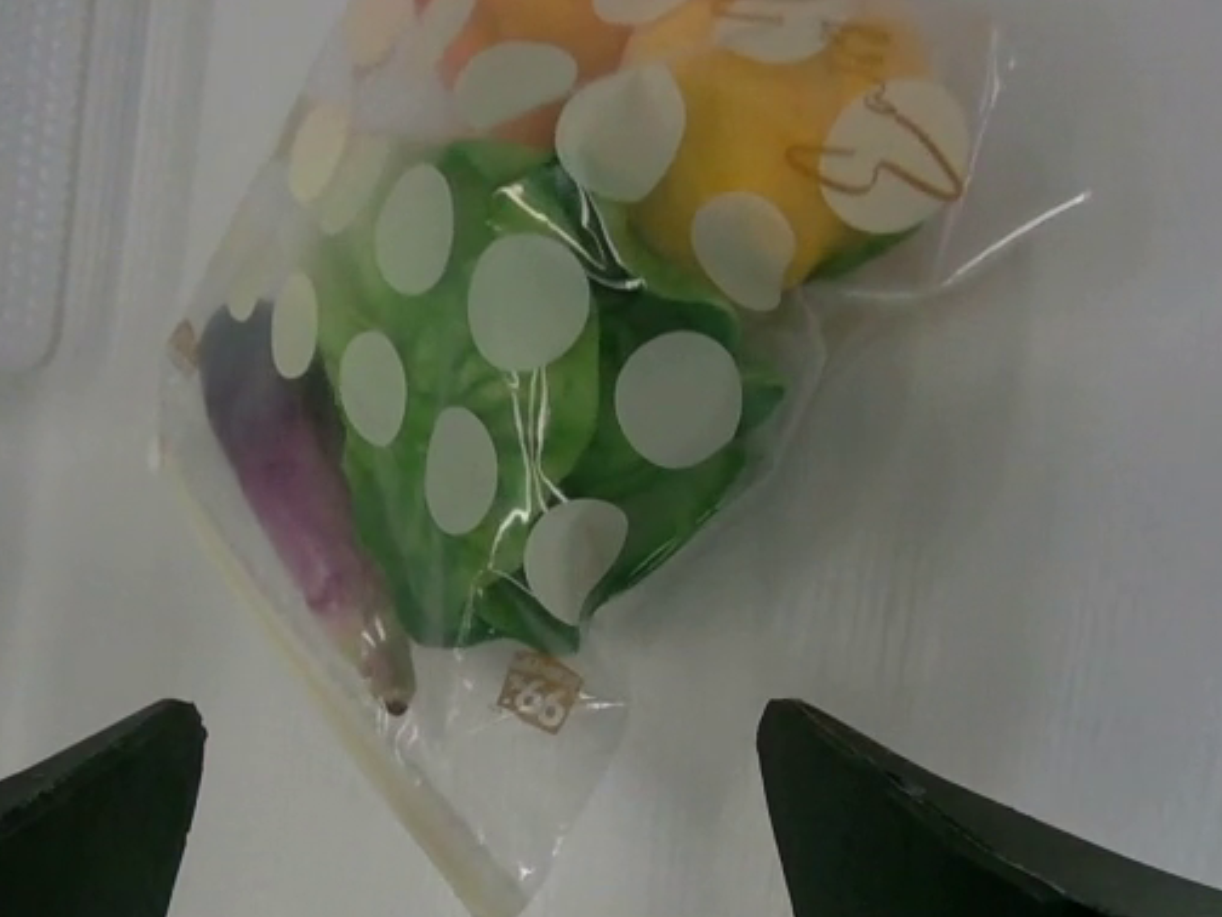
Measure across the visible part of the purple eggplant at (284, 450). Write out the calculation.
Real span: about 11.3 cm
Opposite edges: (244, 320), (349, 661)
Span in pixels = sqrt((349 - 244)^2 + (661 - 320)^2) = 357 px
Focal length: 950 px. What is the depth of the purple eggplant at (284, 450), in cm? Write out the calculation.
Depth = focal length * real span / span in pixels = 950 * 11.3 / 357 = 30.1 cm
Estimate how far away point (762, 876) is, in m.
0.274
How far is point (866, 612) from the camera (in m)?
0.261
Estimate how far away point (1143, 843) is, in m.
0.224
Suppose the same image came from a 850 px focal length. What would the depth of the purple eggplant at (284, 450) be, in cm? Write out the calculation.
Depth = focal length * real span / span in pixels = 850 * 11.3 / 357 = 26.9 cm
